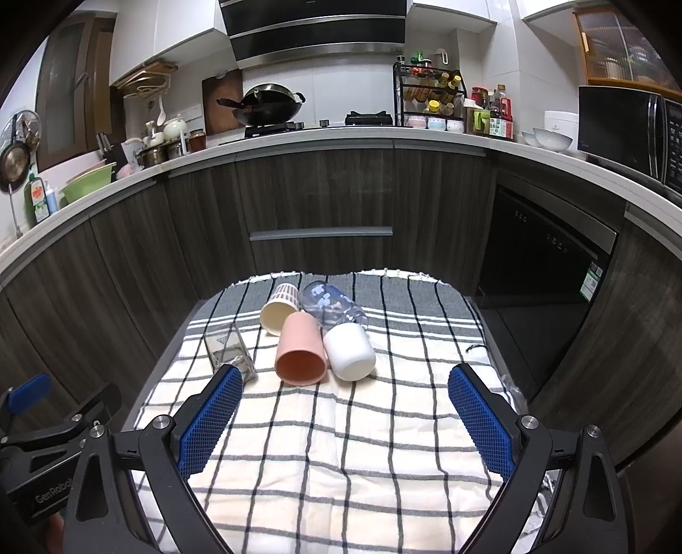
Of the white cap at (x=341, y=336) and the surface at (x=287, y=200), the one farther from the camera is the surface at (x=287, y=200).
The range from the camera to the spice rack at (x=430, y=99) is 1025 mm.
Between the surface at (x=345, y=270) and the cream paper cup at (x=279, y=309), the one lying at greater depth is the surface at (x=345, y=270).
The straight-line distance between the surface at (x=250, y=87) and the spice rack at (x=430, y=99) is 996 mm.
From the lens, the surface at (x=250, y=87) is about 1085 mm away.
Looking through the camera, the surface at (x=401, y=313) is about 500 mm away.
